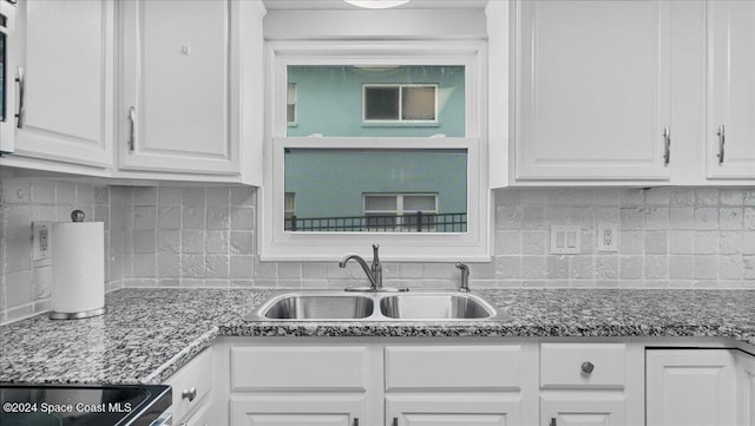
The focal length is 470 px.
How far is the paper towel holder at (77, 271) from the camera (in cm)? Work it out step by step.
Opposite edges: (77, 209), (77, 318)
Real size ~ 36.5 cm
Size in the image = 318 - 209 = 109 px
Distance from the camera = focal length * real size / size in the image = 470 * 36.5 / 109 = 157.4 cm
